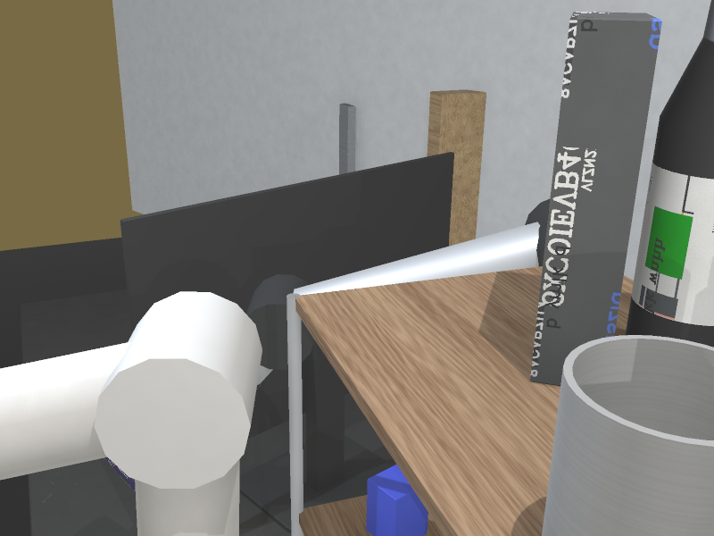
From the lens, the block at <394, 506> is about 51.7 cm away.
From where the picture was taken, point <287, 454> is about 123.9 cm away.
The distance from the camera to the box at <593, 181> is 35.9 cm.
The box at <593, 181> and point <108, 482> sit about 103.3 cm from each other.
